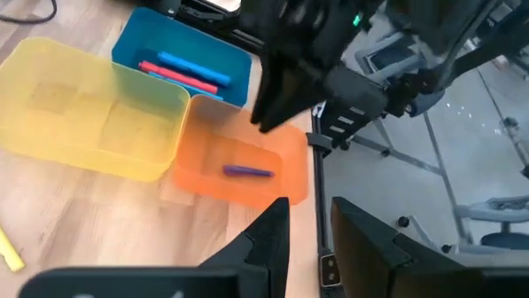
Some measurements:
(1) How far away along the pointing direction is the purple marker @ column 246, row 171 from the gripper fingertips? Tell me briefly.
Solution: Around 32.0 cm to go.
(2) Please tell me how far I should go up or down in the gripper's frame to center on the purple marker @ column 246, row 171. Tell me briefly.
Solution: Move the gripper 11.1 cm down.
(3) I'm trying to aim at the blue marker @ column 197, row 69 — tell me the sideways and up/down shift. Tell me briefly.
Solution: Shift 15.9 cm left and 3.8 cm up.
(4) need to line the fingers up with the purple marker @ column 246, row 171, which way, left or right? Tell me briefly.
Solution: Looks like left.
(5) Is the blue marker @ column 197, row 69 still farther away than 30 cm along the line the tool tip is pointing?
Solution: yes
